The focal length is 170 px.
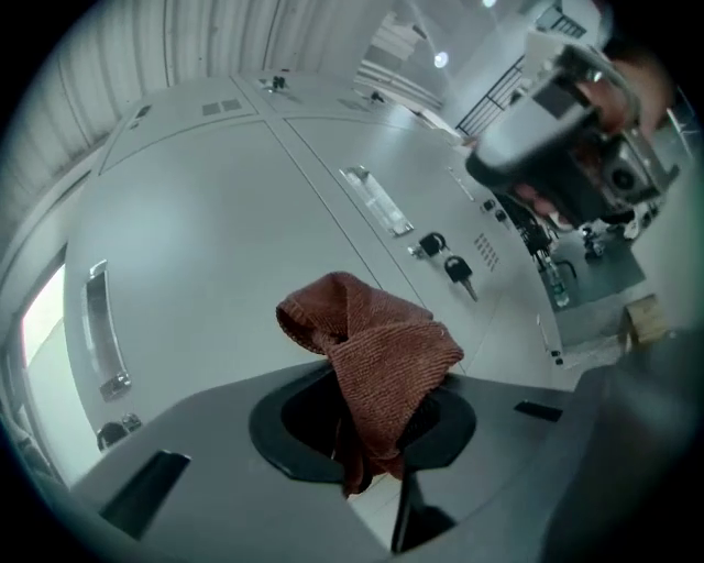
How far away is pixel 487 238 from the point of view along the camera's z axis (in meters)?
0.28

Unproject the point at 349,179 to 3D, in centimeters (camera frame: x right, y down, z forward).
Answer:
(-0.6, -11.9, 17.8)

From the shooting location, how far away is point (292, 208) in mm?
138

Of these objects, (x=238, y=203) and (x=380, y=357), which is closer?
(x=380, y=357)

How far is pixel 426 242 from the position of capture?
156 mm

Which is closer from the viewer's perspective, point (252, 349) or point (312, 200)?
point (252, 349)

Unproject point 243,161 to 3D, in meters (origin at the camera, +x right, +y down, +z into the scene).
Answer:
(-0.118, -0.128, 0.135)

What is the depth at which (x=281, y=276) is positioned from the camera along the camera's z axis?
11.7cm

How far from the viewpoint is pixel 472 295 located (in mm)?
149

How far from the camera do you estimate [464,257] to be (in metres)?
0.21

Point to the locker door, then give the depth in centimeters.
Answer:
(209, 231), 10.5 centimeters

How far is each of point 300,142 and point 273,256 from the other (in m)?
0.17

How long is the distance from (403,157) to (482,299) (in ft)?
0.89

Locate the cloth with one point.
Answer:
(374, 353)

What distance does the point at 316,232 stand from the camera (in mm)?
139

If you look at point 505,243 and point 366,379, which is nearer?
point 366,379

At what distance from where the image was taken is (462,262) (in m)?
0.14

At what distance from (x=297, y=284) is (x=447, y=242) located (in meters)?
0.20

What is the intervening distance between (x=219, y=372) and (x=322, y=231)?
13.3 cm
